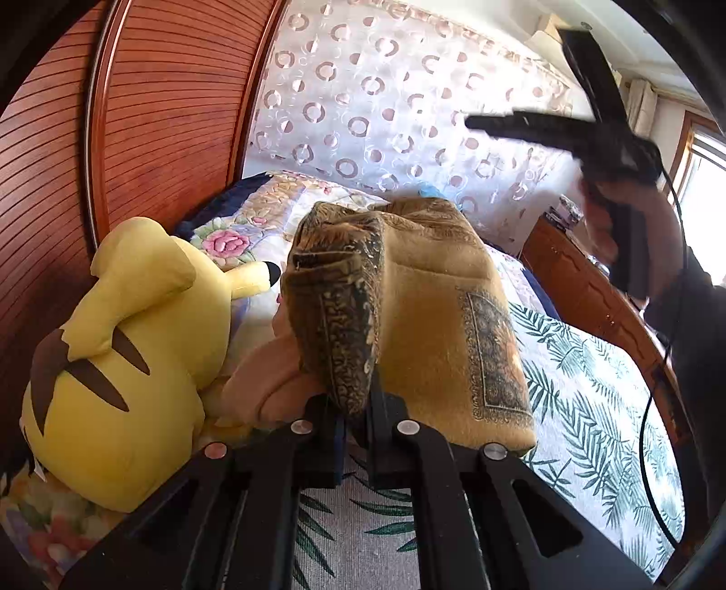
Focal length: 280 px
The range from the camera to pixel 473,161 is 160 cm.
Looking at pixel 331,345 and pixel 412,143, what sits nearer the lens is pixel 331,345.
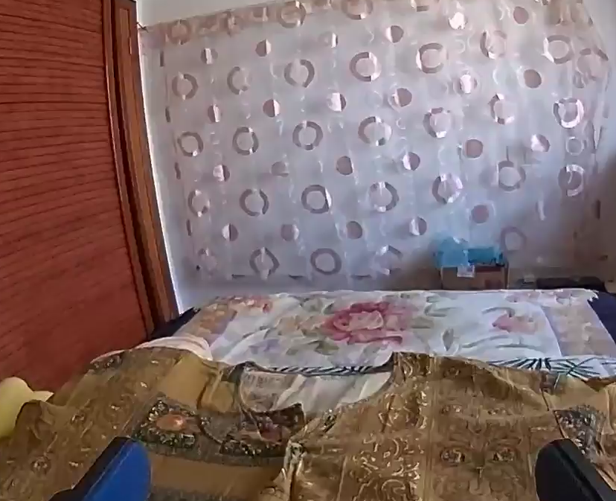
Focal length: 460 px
The range from the camera to pixel 538,340 is 104 cm.
Looking at pixel 245,39 and pixel 425,339, what sits nearer the lens is pixel 425,339.
